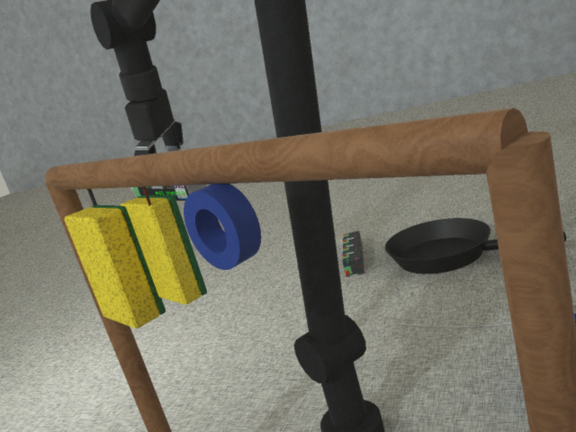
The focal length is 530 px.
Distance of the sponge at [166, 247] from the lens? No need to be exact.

From where the picture was taken, the sponge at [166, 247] is about 18 inches away.

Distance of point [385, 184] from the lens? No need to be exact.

From where the picture was taken, point [385, 184] is about 76 inches away.

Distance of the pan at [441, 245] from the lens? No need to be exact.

From where the picture was taken, the pan at [441, 245] is about 50 inches away.

